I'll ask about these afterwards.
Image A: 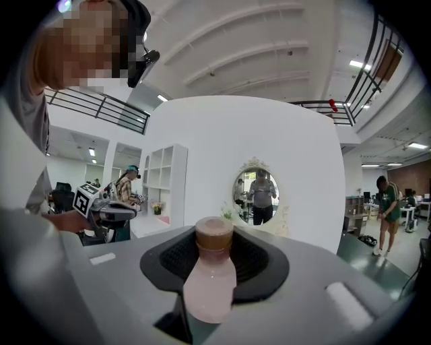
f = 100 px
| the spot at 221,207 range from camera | 1.2 meters |
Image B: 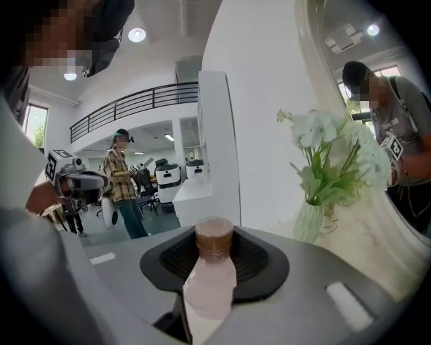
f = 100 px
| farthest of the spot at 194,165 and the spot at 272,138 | the spot at 194,165 |
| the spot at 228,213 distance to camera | 1.0 meters |
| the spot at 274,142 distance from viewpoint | 0.4 meters |
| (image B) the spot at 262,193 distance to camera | 0.6 meters |
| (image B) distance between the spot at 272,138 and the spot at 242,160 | 0.4 meters |
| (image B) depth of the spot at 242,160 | 0.8 meters |
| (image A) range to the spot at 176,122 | 1.9 meters |
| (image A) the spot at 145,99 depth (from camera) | 3.5 meters |
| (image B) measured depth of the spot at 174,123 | 2.8 meters |
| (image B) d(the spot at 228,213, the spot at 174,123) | 3.1 meters |
